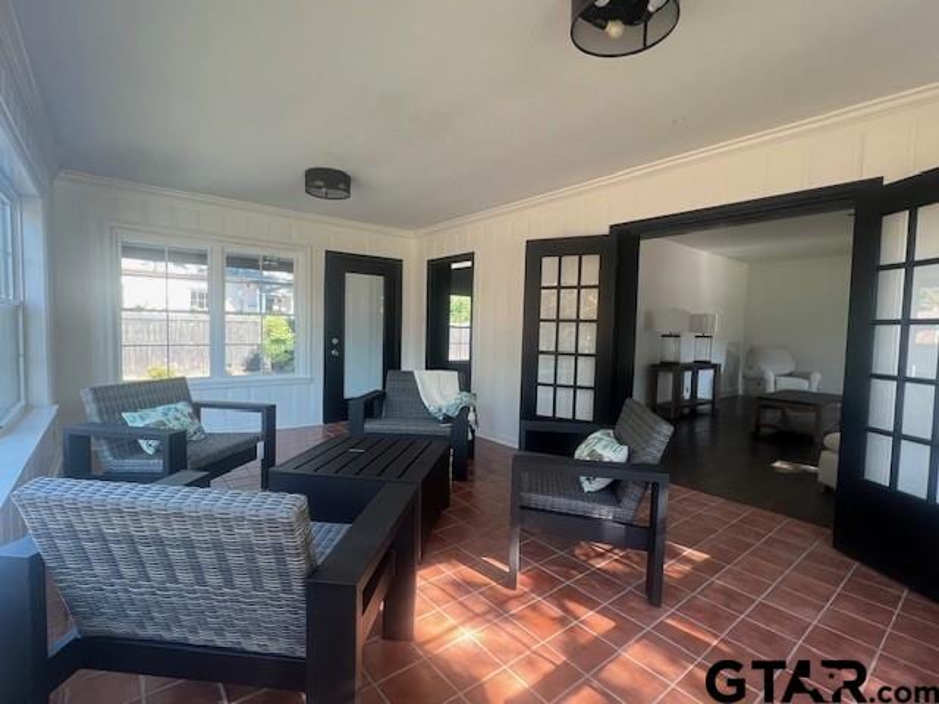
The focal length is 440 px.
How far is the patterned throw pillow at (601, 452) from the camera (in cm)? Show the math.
Endpoints: (581, 488), (626, 445)
Physical size ≈ 32.1 cm
Size in pixels = √((626 - 581)² + (488 - 445)²) = 62 px
Depth = focal length · physical size / size in pixels = 440 · 32.1 / 62 = 227.8 cm
